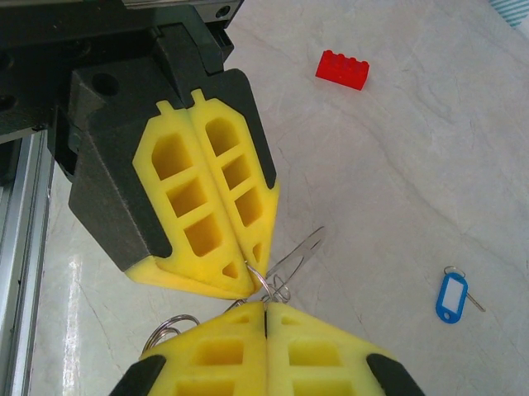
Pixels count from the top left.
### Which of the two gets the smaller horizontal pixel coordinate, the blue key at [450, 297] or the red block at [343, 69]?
The red block.

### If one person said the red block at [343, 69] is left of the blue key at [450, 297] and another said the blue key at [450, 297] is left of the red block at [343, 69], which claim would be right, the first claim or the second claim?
The first claim.

